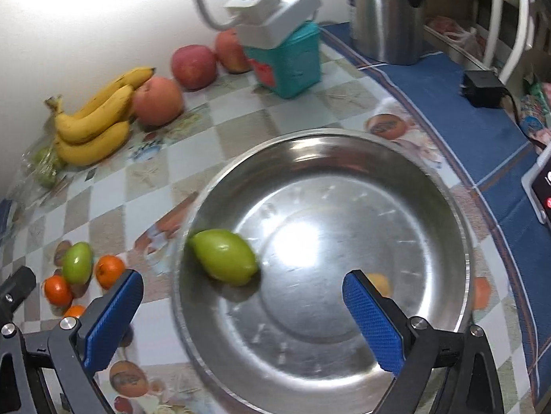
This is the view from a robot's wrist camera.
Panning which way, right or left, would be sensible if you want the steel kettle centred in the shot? right
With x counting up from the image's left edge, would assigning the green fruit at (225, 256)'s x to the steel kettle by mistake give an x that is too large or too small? too small
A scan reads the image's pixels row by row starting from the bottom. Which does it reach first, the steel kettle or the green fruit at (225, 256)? the green fruit
